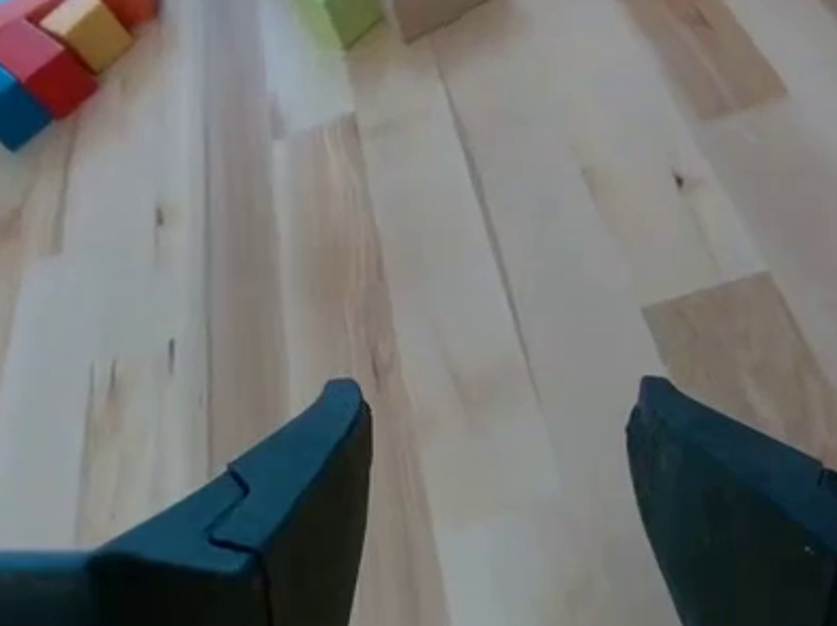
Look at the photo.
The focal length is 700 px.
> Sharing only one half of the picture, left or right, which half would mostly leave out the red block at [24, 50]?
A: right B: left
A
> Which side should I shove the red block at [24, 50] from, right or left, so it slides out of the frame across the closer side edge?
A: right B: left
A
